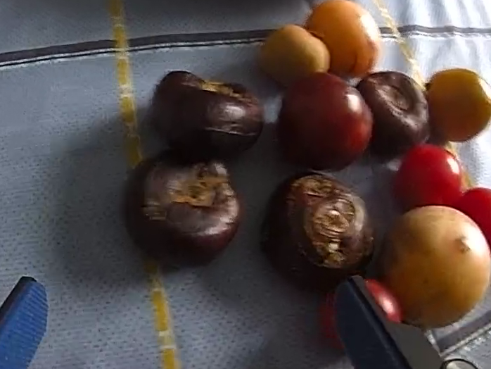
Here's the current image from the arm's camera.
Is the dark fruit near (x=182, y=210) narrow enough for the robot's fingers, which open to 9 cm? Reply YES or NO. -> YES
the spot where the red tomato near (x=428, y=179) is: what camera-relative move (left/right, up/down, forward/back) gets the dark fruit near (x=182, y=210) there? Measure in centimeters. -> right 9.9 cm, up 1.0 cm, forward 1.7 cm
